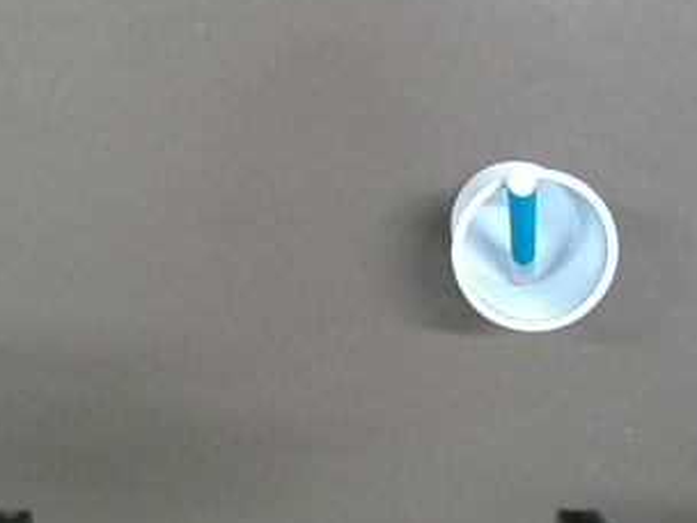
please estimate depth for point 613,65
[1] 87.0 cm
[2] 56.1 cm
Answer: 2
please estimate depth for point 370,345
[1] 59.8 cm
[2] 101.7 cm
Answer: 1
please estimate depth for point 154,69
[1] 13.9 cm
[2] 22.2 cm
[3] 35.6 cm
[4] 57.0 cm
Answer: 4
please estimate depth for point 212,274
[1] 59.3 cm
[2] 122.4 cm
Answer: 1
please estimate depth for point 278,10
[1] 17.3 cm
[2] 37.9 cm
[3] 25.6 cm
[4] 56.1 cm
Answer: 4
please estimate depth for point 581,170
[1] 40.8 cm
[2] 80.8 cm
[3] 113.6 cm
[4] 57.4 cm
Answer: 4
